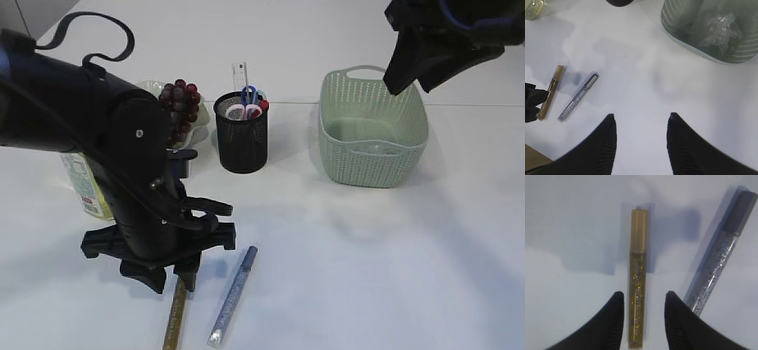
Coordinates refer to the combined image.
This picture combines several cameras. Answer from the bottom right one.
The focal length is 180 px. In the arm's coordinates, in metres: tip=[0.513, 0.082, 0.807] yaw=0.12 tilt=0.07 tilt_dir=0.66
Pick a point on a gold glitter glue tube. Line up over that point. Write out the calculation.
Gold glitter glue tube: at (637, 284)
Where the gripper would land: (642, 284)
Offset right in the picture ≈ -0.003 m
Offset up in the picture ≈ -0.001 m
Picture right, in the arm's axes = (cos(yaw), sin(yaw)) = (cos(0.12), sin(0.12)) = (0.993, 0.120)
Picture up, in the arm's axes = (-sin(yaw), cos(yaw)) = (-0.120, 0.993)
Move = offset right * picture right + offset up * picture up = -0.003 * (0.993, 0.120) + (-0.001) * (-0.120, 0.993) = (-0.003, -0.001) m
Target = tip + move = (0.513, 0.082) + (-0.003, -0.001) = (0.510, 0.081) m
Distance to move = sqrt((-0.003)^2 + (-0.001)^2) = 0.003 m
Lined up already (within 0.02 m)? 0.003 < 0.02, so yes
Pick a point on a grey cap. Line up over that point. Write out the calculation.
Grey cap: at (740, 213)
Where the gripper would land: (642, 284)
Offset right in the picture ≈ 0.074 m
Offset up in the picture ≈ 0.056 m
Picture right, in the arm's axes = (cos(yaw), sin(yaw)) = (cos(0.12), sin(0.12)) = (0.993, 0.120)
Picture up, in the arm's axes = (-sin(yaw), cos(yaw)) = (-0.120, 0.993)
Move = offset right * picture right + offset up * picture up = 0.074 * (0.993, 0.120) + 0.056 * (-0.120, 0.993) = (0.067, 0.064) m
Target = tip + move = (0.513, 0.082) + (0.067, 0.064) = (0.580, 0.146) m
Distance to move = sqrt(0.067^2 + 0.064^2) = 0.093 m
Lined up already (within 0.02 m)? 0.093 >= 0.02, so no
